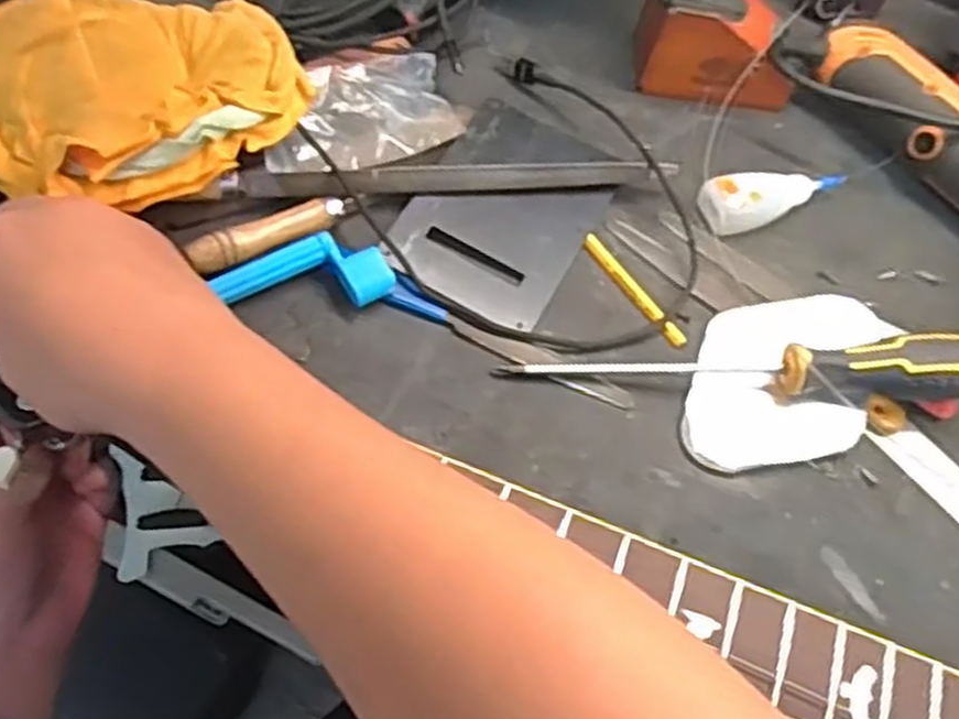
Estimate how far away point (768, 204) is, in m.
0.52
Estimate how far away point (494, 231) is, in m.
0.51
